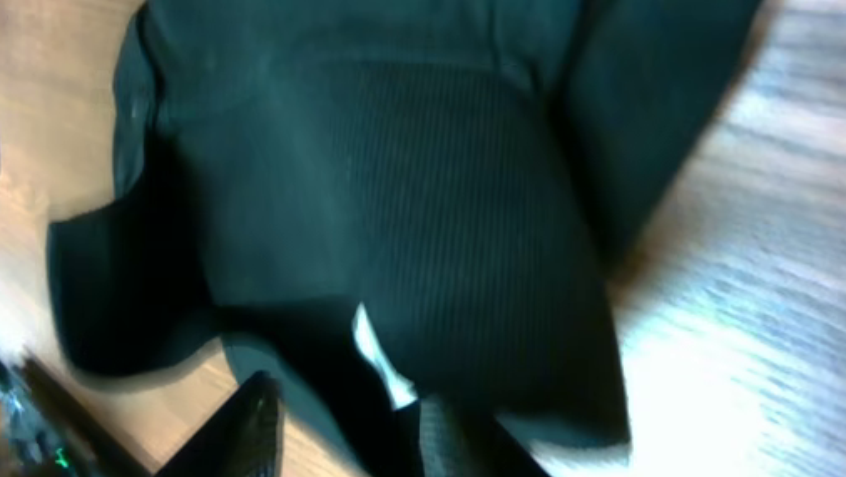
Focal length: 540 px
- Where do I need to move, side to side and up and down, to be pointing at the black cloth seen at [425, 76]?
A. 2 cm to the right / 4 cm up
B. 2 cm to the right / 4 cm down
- A.
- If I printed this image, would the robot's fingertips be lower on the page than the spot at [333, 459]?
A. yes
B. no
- B.
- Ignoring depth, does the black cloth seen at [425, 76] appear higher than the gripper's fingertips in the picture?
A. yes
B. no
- A.
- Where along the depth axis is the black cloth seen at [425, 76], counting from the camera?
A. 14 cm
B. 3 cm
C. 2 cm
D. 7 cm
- A.
